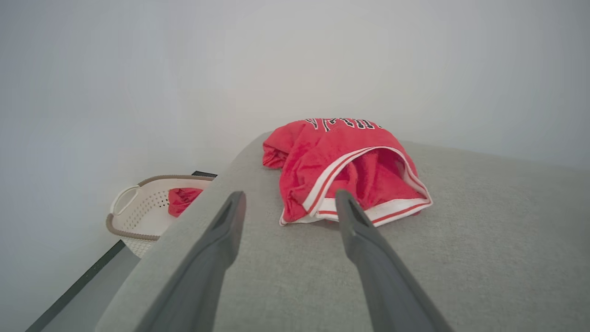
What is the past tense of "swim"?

Swam

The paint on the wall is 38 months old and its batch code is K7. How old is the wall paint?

The wall paint is 38 months old.

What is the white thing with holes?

It is a basket with a brown rim.

From the garment located at x=345, y=170, how far is the basket located at x=143, y=207?

Somewhere around 71.2 centimetres.

Say whether the basket located at x=143, y=207 is located less than 30 centimetres from the camera that shot this.

No.

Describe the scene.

A red garment with white trim lies crumpled on a grey surface in front of a pale wall. To the left, a white basket holds another piece of red cloth. Two dark gripper fingers reach in from the bottom.

What's the range from the camera to the point at x=391, y=175?

27.9 centimetres or so.

For this image, is the camera closer to the point at x=520, y=121 or not, when compared with the garment located at x=345, y=170?

No.

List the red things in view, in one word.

Clothes

